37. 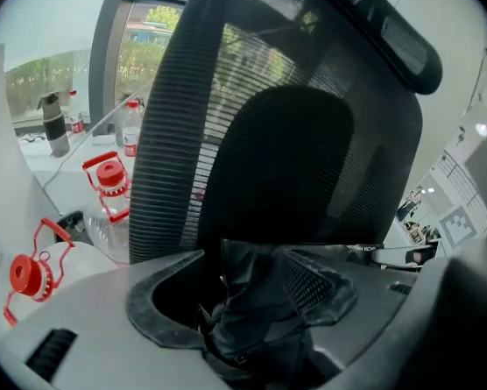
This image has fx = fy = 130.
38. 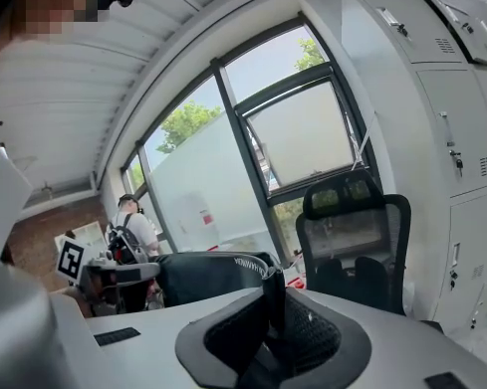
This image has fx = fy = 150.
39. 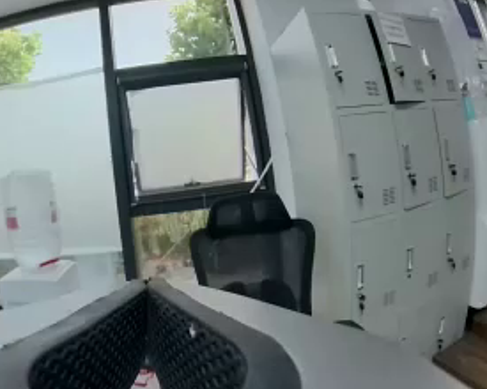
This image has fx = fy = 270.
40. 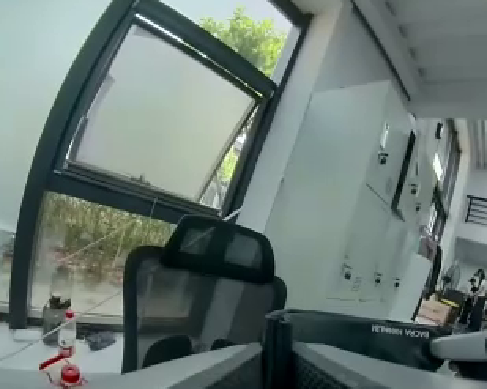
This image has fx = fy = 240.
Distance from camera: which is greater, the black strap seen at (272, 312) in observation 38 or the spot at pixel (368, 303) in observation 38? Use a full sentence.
Seen from the camera, of the black strap seen at (272, 312) in observation 38 and the spot at pixel (368, 303) in observation 38 the further one is the spot at pixel (368, 303) in observation 38.
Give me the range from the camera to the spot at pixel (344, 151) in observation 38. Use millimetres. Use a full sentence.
The depth of the spot at pixel (344, 151) in observation 38 is 1101mm.
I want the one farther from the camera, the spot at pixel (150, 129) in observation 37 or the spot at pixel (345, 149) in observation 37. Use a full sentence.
Between the spot at pixel (150, 129) in observation 37 and the spot at pixel (345, 149) in observation 37, the object deeper in the scene is the spot at pixel (345, 149) in observation 37.
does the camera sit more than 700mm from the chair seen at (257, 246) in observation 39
yes
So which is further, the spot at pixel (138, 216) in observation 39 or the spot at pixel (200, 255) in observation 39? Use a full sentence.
Looking at the spot at pixel (138, 216) in observation 39 and the spot at pixel (200, 255) in observation 39, the one further back is the spot at pixel (138, 216) in observation 39.
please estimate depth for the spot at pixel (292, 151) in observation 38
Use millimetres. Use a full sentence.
The spot at pixel (292, 151) in observation 38 is at a depth of 1288mm.
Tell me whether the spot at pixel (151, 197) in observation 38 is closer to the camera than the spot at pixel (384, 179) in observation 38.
no
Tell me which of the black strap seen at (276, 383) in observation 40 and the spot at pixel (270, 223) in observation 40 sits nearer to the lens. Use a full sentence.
Depth-wise, of the black strap seen at (276, 383) in observation 40 and the spot at pixel (270, 223) in observation 40, the nearer is the black strap seen at (276, 383) in observation 40.
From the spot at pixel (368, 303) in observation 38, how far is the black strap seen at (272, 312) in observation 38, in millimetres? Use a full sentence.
As the crow flies, the spot at pixel (368, 303) in observation 38 to the black strap seen at (272, 312) in observation 38 is 620mm.
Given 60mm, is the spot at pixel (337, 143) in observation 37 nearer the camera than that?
no
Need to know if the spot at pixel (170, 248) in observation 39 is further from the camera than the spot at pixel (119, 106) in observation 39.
yes
